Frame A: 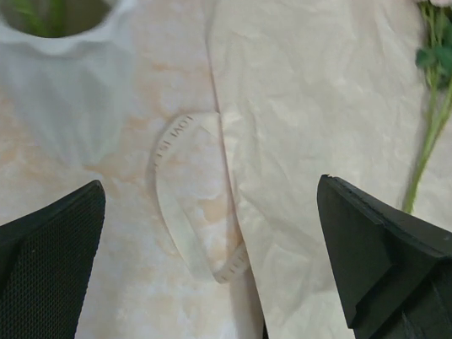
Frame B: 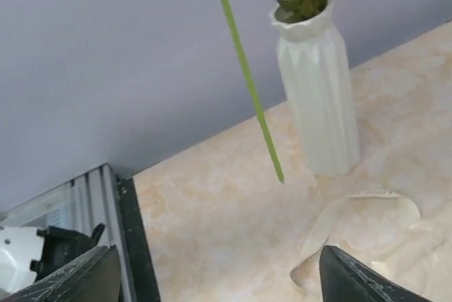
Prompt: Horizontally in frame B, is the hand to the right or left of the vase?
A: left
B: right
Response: A

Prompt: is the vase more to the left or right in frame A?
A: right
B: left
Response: B

